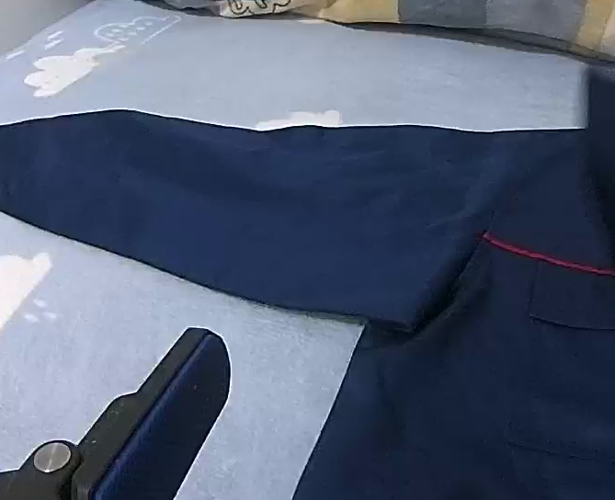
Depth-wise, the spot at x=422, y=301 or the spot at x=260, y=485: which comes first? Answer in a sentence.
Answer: Of the spot at x=422, y=301 and the spot at x=260, y=485, the camera is closer to the spot at x=260, y=485.
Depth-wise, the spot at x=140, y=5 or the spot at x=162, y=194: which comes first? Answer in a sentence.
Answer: Of the spot at x=140, y=5 and the spot at x=162, y=194, the camera is closer to the spot at x=162, y=194.
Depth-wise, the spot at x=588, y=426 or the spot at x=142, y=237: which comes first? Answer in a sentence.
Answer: Of the spot at x=588, y=426 and the spot at x=142, y=237, the camera is closer to the spot at x=588, y=426.
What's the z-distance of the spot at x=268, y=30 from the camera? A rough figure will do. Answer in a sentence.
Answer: Measured from the camera, the spot at x=268, y=30 is 71 cm away.
